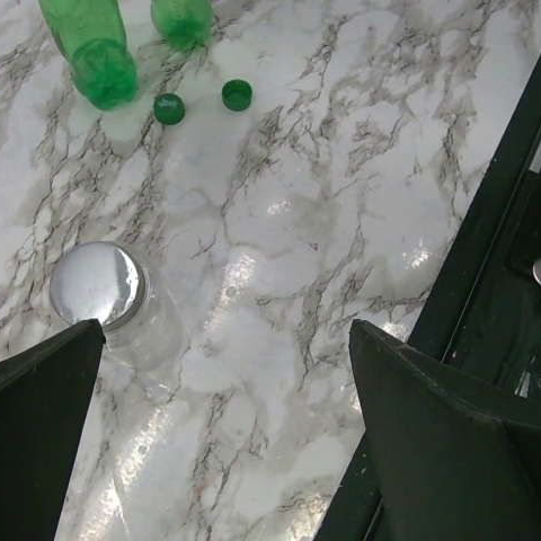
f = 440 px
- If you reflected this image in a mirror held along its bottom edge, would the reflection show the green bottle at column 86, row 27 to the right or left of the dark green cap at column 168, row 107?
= left
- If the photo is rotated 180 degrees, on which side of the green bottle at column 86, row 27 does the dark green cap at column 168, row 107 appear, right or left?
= left
